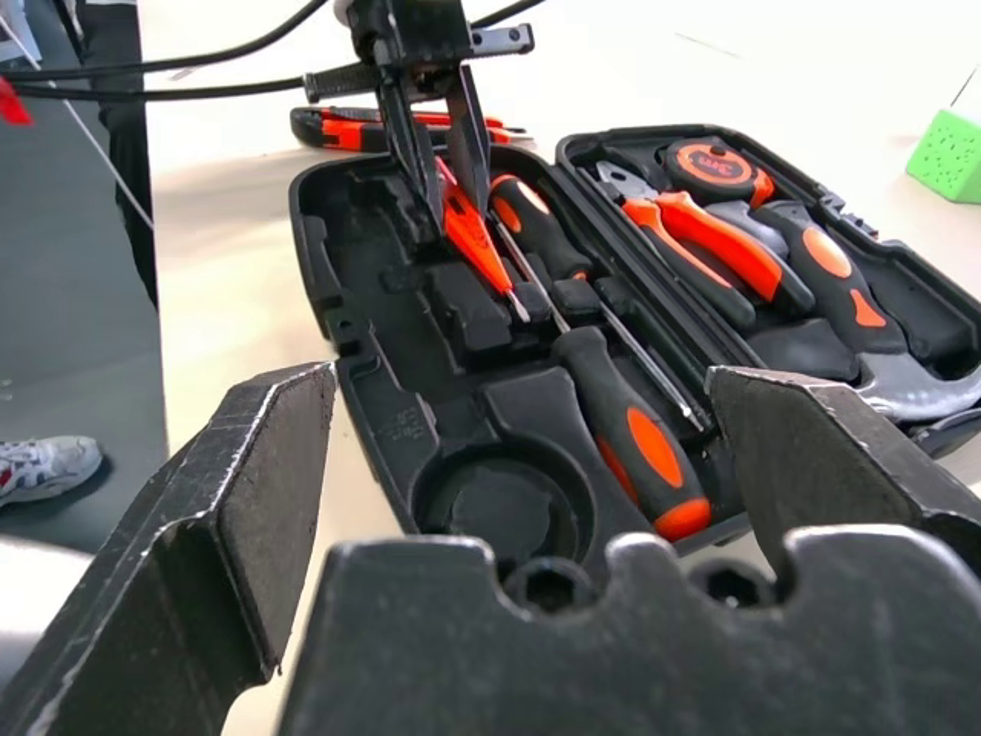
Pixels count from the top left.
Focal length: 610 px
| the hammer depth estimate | 23 cm |
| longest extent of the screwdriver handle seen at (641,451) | 9 cm |
